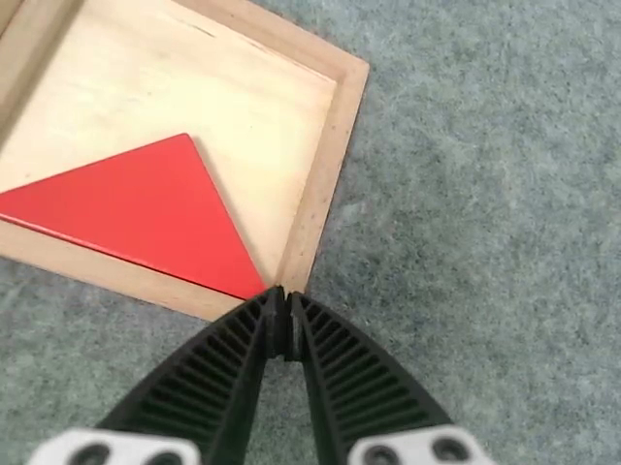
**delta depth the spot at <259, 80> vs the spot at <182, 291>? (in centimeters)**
Compared with the spot at <182, 291>, the spot at <259, 80> is farther from the lens by 3.1 cm.

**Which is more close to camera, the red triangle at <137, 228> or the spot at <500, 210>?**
Between the red triangle at <137, 228> and the spot at <500, 210>, the one more in the foreground is the red triangle at <137, 228>.

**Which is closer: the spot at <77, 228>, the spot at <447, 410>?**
Of the spot at <77, 228> and the spot at <447, 410>, the lower depth value goes to the spot at <77, 228>.

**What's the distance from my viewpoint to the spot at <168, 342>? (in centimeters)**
The distance between the lens and the spot at <168, 342> is 14.8 cm.

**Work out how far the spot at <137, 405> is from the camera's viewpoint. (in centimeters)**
The spot at <137, 405> is at a depth of 8.1 cm.

